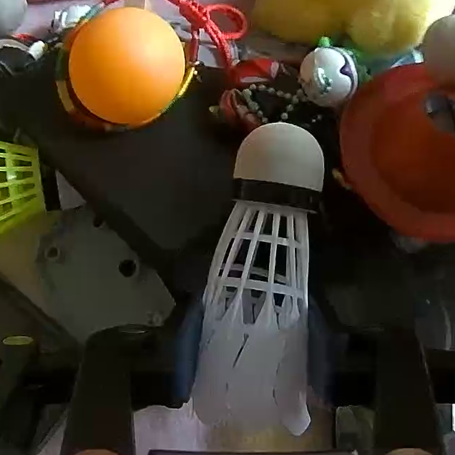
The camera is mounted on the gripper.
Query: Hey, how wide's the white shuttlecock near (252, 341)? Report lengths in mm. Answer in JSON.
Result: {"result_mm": 25}
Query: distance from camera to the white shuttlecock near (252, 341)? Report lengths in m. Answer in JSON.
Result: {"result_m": 0.123}
